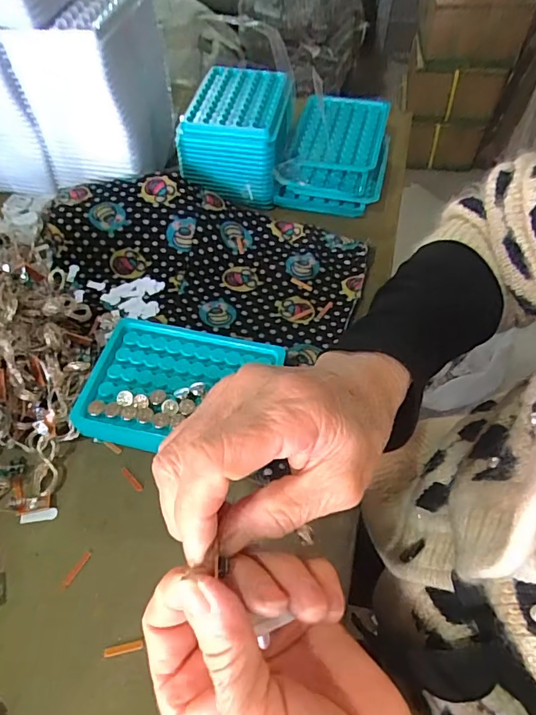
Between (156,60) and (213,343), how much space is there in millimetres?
321

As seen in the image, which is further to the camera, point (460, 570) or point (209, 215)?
point (209, 215)

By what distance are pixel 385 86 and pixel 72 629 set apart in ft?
8.93

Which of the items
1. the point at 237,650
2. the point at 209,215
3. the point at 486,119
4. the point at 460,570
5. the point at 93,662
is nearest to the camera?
the point at 237,650

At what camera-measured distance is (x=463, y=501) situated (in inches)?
9.86

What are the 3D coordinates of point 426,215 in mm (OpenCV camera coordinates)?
(623, -557, 1883)

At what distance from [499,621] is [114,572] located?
21.5cm

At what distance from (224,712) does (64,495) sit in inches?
8.07

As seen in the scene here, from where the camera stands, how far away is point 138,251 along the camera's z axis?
1.394ft

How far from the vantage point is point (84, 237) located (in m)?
0.42

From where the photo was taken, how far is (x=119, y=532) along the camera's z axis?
29.6cm

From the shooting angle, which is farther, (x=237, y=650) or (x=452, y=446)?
(x=452, y=446)

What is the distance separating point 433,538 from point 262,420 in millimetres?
206

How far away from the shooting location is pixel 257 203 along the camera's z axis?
1.603 feet

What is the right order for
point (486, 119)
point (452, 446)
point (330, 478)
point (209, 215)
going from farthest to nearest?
point (486, 119)
point (209, 215)
point (452, 446)
point (330, 478)

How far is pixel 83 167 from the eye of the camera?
1.518ft

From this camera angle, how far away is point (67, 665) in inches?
9.97

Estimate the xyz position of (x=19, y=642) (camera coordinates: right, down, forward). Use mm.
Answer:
(-145, 166, 259)

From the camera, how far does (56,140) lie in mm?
440

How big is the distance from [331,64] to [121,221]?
154.5 centimetres

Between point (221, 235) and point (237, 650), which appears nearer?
point (237, 650)

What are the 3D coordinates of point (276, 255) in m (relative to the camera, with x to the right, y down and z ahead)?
(0.007, -0.095, 0.441)

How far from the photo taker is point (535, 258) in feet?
0.98
